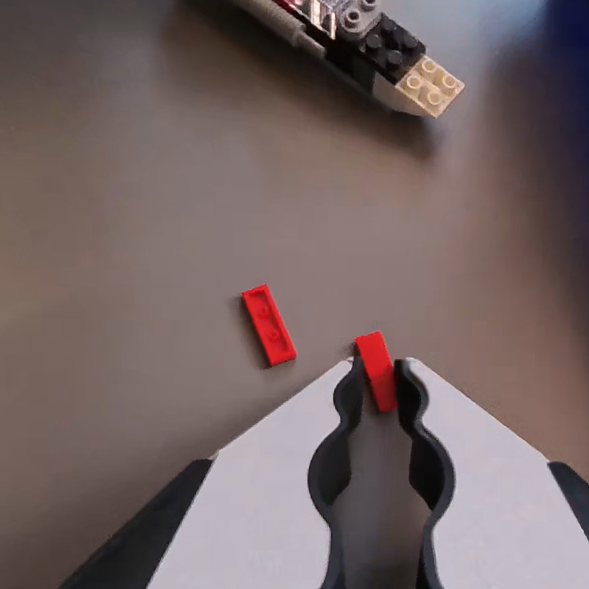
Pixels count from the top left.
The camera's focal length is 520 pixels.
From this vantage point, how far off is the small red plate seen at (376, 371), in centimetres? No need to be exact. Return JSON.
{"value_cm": 15}
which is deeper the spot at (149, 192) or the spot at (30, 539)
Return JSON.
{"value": "spot at (149, 192)"}
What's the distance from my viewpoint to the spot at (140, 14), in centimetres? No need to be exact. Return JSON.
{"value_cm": 21}
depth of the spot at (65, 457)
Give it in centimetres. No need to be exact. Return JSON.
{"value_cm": 15}
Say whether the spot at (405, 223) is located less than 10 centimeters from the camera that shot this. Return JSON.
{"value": false}
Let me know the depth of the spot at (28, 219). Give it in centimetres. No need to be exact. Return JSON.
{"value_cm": 18}
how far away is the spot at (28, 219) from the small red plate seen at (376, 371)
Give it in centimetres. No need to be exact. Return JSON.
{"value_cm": 11}
